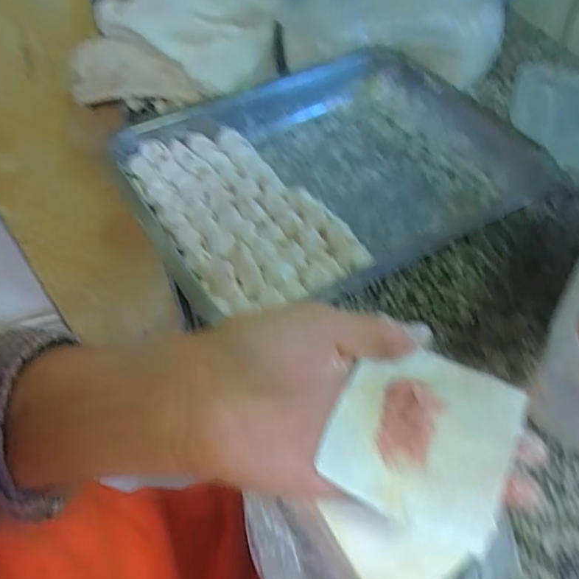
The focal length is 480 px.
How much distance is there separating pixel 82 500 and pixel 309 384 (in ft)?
1.238

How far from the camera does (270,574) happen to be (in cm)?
25.5

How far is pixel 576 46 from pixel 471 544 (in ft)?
4.291

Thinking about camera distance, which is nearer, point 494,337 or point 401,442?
point 401,442

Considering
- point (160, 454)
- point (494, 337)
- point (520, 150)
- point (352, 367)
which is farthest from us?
point (520, 150)

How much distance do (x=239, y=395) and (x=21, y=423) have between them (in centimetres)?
10.1

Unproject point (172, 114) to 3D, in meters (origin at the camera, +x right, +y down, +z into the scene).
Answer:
(-0.123, -0.185, 0.515)

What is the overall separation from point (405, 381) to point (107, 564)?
364 mm

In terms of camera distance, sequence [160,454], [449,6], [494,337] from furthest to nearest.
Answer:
[449,6] → [494,337] → [160,454]

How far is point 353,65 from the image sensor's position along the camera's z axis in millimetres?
526

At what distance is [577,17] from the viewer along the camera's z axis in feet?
3.543

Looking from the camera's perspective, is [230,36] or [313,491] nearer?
[313,491]

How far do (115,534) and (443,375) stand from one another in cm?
37.8

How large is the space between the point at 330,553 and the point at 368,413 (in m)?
0.102

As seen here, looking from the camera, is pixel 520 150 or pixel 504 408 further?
pixel 520 150

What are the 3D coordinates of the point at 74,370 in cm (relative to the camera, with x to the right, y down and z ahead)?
(-9.6, 3.6, 22.0)

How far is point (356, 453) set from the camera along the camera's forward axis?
0.214m

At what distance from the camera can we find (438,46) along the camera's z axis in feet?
1.781

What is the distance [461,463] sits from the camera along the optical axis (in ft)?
0.686

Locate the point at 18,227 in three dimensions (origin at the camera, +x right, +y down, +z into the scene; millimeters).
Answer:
(-478, -110, 869)

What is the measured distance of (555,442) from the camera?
0.322 meters

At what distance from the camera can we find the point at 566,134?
553mm

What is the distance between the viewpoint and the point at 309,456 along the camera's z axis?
20.6cm
